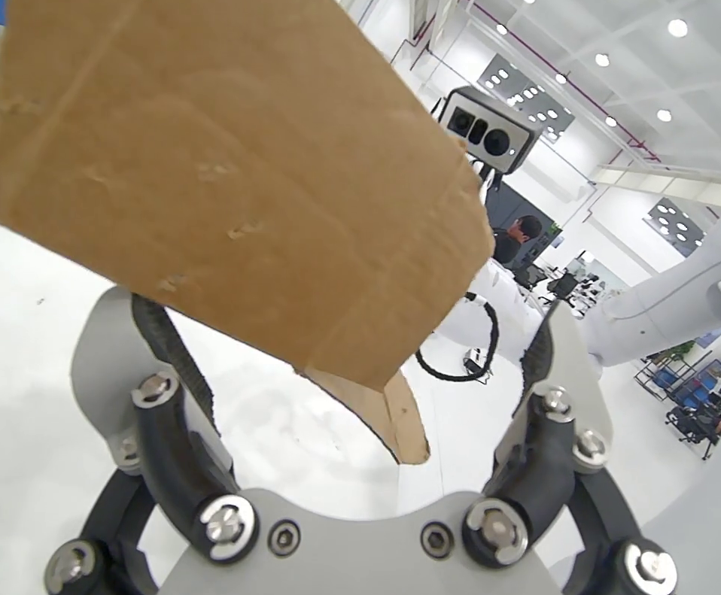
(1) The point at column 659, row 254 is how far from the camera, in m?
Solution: roughly 6.474 metres
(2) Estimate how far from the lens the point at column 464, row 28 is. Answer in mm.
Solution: roughly 6792 millimetres
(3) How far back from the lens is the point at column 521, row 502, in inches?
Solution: roughly 2.7 inches
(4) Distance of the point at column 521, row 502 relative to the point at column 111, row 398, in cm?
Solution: roughly 9.1 centimetres
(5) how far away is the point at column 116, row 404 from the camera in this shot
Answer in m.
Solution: roughly 0.082 metres
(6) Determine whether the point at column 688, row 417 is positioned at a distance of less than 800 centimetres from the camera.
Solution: yes
